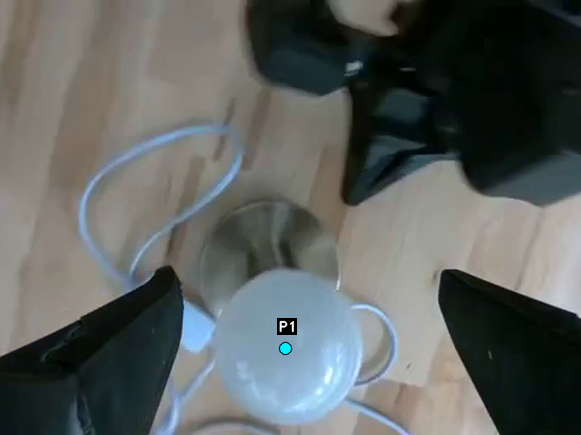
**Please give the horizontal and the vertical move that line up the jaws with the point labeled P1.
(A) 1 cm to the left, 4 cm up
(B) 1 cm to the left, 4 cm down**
(B)

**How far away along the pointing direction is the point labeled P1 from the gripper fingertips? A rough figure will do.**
2 cm

